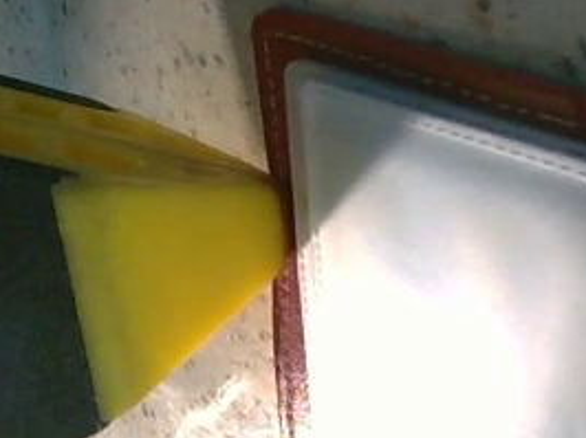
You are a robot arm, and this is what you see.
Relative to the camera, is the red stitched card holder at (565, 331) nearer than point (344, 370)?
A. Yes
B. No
A

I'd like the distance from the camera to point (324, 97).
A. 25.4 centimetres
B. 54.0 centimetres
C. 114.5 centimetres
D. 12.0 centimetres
D

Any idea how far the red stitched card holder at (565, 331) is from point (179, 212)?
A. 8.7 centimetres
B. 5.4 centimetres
B

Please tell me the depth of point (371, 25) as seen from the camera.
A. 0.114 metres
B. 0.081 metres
A

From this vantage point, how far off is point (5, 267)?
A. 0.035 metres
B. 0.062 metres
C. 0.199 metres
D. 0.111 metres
D

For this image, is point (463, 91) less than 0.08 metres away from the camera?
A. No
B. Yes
A

